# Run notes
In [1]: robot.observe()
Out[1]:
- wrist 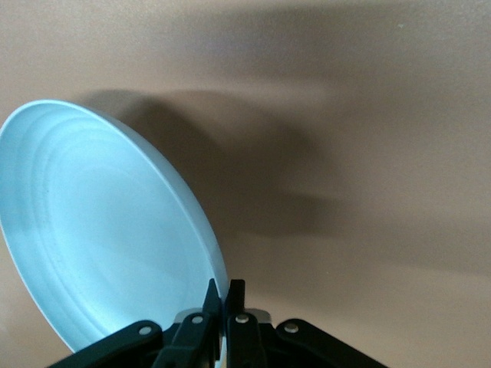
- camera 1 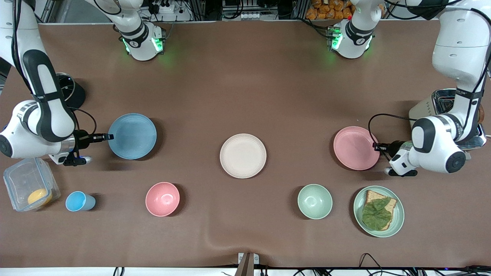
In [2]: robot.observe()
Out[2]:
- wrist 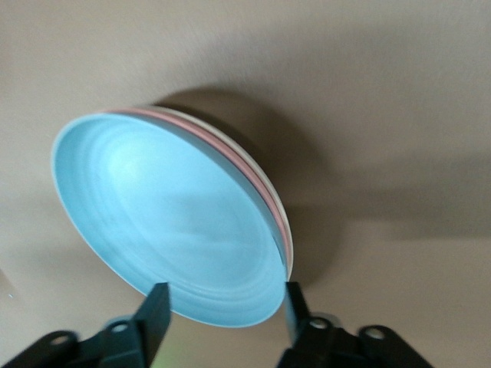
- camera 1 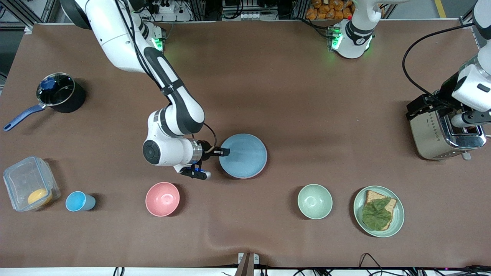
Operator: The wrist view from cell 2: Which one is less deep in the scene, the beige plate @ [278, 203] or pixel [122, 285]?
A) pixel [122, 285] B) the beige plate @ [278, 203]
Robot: B
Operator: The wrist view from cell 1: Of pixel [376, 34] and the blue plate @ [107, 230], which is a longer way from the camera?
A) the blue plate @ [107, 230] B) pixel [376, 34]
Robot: A
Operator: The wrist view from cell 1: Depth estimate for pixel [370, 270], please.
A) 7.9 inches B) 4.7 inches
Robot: A
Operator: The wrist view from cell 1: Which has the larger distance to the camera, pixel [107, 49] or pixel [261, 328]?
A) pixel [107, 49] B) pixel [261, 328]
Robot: A
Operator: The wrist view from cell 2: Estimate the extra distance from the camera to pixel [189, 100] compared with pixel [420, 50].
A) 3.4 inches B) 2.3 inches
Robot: B
